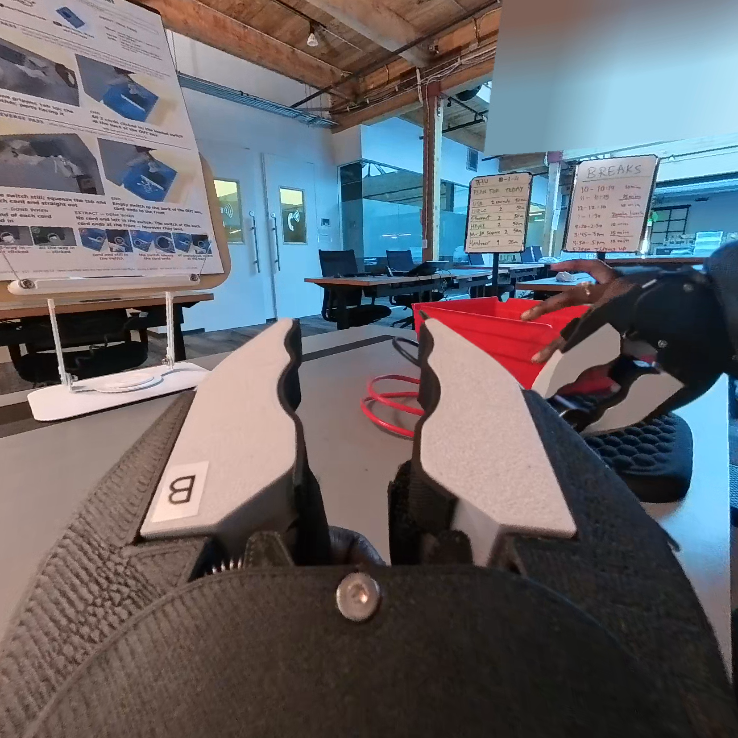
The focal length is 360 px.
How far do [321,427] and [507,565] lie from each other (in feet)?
1.148

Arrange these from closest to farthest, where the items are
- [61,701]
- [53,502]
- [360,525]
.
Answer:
1. [61,701]
2. [360,525]
3. [53,502]

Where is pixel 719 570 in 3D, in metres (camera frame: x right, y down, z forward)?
(0.202, 0.116, 0.219)

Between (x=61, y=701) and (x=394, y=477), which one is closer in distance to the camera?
(x=61, y=701)

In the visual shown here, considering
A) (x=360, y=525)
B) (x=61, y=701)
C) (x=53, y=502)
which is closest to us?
(x=61, y=701)

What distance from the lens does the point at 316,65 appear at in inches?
175.61

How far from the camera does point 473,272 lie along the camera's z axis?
3.862 m

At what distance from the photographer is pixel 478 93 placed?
188.45 inches

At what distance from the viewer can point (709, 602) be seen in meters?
0.200

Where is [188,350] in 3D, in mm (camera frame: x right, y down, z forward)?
(-1940, -212, 3790)

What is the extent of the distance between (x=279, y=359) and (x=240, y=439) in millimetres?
30

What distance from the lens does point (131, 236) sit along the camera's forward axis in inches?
19.17

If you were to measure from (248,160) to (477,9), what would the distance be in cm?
311.0

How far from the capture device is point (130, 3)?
515 millimetres

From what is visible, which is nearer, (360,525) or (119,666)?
(119,666)

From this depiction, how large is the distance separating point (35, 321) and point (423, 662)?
2021mm

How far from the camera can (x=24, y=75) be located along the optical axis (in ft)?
1.361

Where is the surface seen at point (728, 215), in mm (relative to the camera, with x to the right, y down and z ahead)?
(4713, -2028, 4722)

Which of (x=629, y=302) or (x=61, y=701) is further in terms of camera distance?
(x=629, y=302)

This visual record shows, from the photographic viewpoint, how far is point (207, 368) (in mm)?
634

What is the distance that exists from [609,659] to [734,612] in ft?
0.852

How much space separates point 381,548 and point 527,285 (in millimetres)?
1824

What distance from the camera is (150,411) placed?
45.1 cm
